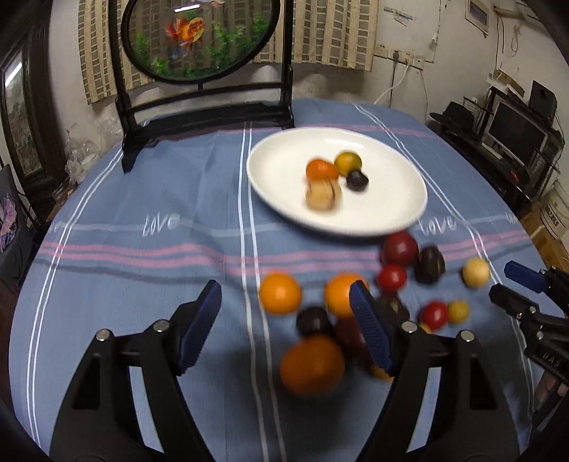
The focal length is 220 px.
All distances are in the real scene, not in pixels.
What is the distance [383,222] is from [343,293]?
0.418 feet

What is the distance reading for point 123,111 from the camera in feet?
1.006

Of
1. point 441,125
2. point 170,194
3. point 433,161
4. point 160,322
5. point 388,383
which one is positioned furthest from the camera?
point 441,125

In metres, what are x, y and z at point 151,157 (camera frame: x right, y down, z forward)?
(-0.265, -0.136, 0.363)

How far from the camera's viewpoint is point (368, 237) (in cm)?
23.9

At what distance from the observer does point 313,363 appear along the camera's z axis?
4.66 inches

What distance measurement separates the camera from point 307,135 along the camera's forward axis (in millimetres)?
361

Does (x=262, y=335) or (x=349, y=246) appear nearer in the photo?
(x=262, y=335)

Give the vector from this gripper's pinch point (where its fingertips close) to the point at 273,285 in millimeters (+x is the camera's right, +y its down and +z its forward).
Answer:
(-8, 13, 39)

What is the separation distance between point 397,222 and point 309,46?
942 mm

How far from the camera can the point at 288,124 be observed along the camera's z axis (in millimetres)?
406

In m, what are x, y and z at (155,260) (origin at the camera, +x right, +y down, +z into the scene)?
(-0.141, 0.039, 0.209)

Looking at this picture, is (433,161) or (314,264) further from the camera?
(433,161)

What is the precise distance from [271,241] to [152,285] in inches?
5.39

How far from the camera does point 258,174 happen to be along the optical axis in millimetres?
281

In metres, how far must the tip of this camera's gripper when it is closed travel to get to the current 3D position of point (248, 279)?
0.083

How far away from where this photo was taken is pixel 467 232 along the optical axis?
0.232 metres

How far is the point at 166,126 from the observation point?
37.8 centimetres

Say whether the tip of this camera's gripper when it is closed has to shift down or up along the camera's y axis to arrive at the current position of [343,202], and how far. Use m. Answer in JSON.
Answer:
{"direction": "up", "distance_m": 0.064}

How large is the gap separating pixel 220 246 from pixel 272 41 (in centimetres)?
95.4

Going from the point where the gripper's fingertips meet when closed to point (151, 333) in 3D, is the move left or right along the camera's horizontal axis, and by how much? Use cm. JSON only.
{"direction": "left", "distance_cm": 4.9}

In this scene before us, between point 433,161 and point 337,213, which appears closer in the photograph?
point 337,213

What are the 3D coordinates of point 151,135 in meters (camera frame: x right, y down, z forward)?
(-0.285, -0.195, 0.379)

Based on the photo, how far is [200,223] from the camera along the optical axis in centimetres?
24.8

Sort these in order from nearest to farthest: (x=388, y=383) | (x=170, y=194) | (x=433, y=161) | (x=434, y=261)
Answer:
(x=388, y=383) → (x=434, y=261) → (x=170, y=194) → (x=433, y=161)

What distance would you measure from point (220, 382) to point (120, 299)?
5.32 inches

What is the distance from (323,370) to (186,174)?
0.317m
